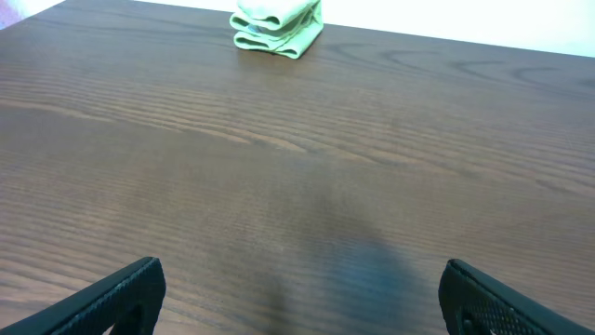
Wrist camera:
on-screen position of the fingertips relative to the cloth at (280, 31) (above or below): below
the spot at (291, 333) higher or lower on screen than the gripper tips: lower
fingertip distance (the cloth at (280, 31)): 0.43 m
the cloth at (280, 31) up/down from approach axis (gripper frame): up: 0.06 m
